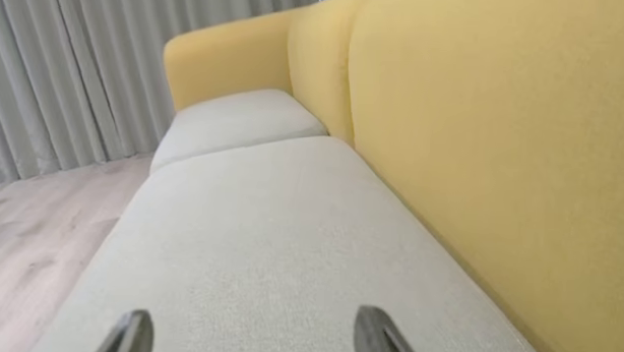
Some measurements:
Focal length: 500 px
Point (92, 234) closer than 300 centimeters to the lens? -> yes
